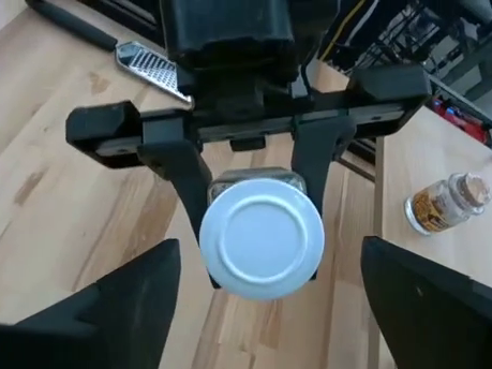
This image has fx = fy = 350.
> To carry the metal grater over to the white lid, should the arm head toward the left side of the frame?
No.
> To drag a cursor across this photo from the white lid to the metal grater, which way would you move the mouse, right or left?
Left.
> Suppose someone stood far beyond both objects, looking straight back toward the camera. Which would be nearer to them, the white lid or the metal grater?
The metal grater.
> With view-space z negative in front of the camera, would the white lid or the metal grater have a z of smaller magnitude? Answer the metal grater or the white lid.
The white lid.
